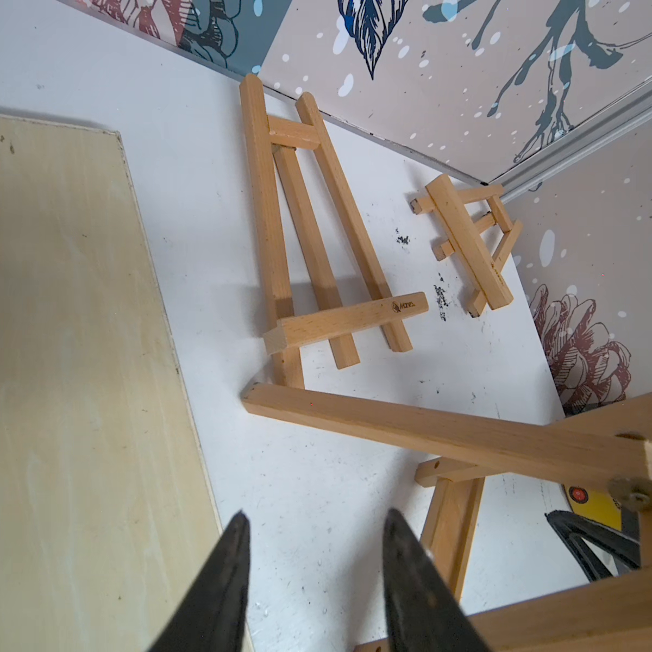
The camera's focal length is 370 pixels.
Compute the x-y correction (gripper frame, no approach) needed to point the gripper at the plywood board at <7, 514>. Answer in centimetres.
14.1 centimetres to the left, then 6.3 centimetres down
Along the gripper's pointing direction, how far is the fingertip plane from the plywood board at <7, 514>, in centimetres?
5.0 centimetres
